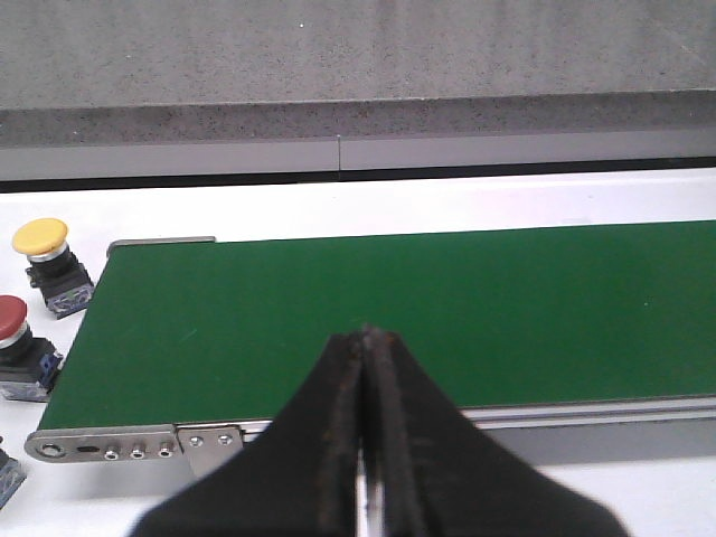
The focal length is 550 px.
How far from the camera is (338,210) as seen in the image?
1.798 ft

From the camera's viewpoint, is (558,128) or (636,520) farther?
(558,128)

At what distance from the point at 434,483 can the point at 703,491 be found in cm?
36.4

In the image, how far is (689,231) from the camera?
41.5 cm

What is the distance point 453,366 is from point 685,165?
0.435m

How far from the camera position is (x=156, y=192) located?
57.2 centimetres

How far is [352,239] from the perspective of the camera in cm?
41.1

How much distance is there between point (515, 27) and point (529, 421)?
494mm

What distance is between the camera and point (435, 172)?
594 mm

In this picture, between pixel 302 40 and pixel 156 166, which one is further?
pixel 302 40

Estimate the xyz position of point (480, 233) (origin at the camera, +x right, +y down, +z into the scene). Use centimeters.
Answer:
(9.2, -0.8, 41.6)

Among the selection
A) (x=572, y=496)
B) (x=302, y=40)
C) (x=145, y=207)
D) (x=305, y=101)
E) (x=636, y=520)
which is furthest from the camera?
(x=302, y=40)

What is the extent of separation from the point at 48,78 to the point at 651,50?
0.626 meters

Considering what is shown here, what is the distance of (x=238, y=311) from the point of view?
0.361m

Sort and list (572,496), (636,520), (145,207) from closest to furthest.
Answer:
(572,496), (636,520), (145,207)

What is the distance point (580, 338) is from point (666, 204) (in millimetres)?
284

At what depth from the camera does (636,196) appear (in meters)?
0.560

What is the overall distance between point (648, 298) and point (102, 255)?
1.461ft

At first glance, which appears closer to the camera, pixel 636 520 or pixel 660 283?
pixel 636 520

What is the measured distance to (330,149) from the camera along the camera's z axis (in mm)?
565

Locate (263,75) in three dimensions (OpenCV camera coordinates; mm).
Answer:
(-97, -170, 558)

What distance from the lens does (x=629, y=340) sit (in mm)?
341

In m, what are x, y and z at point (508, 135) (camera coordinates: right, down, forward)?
(0.153, -0.110, 0.563)
